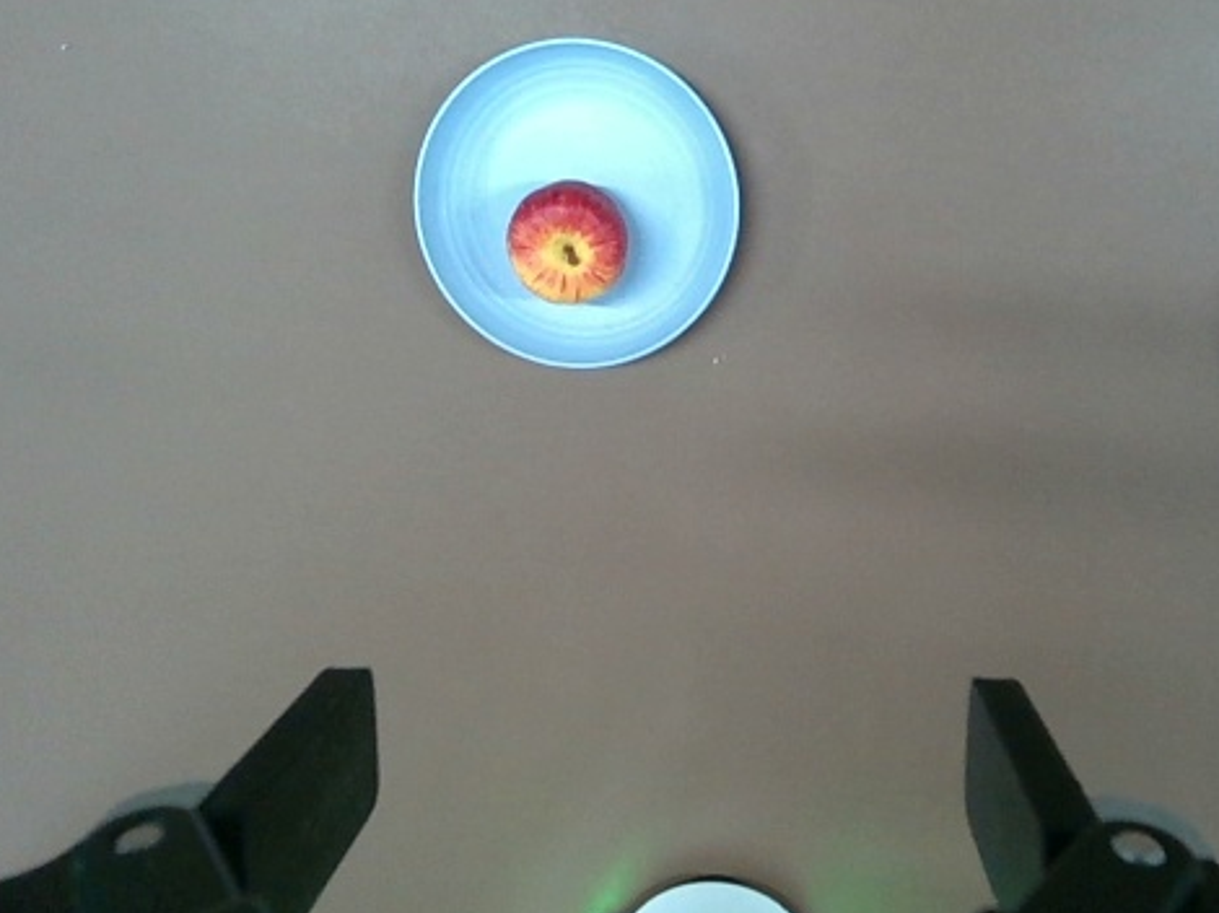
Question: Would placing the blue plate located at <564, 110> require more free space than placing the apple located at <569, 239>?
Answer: yes

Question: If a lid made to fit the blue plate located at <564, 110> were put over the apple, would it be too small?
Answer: no

